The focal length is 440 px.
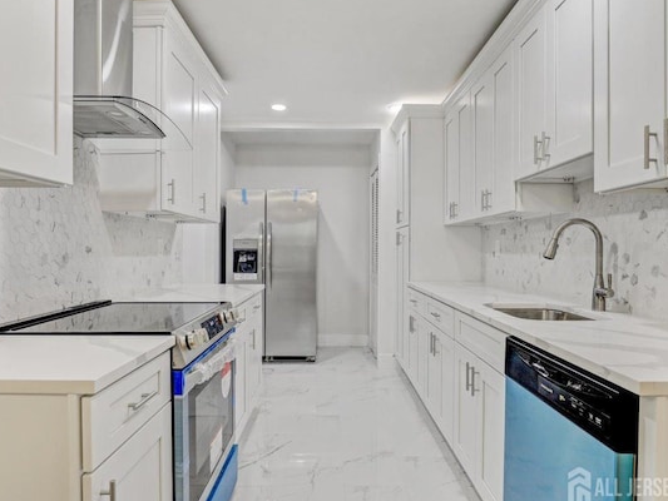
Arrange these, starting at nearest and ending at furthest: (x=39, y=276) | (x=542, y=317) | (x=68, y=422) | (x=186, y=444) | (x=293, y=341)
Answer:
1. (x=68, y=422)
2. (x=186, y=444)
3. (x=39, y=276)
4. (x=542, y=317)
5. (x=293, y=341)

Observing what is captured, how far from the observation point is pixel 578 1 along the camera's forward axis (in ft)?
5.83

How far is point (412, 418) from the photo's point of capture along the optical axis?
3099 mm

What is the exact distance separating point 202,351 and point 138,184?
1049 mm

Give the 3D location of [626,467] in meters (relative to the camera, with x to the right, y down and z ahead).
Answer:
(0.66, 0.49, 1.00)

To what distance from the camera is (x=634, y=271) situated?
1.88m

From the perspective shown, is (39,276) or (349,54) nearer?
(39,276)

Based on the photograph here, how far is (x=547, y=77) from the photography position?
2.04 m

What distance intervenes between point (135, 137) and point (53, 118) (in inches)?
33.0

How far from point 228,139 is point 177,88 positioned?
2.57 meters

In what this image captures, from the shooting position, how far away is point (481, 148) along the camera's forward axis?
291 cm

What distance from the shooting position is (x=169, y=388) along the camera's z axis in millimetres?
1408

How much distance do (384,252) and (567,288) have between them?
2.24m

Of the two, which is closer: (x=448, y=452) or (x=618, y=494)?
(x=618, y=494)

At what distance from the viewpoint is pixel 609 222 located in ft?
6.75

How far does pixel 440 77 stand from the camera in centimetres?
340

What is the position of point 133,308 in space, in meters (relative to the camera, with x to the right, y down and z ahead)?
(-0.93, 0.27, 2.04)

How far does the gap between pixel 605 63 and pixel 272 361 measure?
3933 mm

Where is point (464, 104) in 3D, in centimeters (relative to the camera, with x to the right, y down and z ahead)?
(96, -108, 327)

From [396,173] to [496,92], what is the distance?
1.78 metres

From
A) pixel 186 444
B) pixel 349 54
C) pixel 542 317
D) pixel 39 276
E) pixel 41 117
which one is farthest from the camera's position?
pixel 349 54

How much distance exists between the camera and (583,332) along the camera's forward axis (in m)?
1.46

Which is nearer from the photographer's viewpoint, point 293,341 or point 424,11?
point 424,11
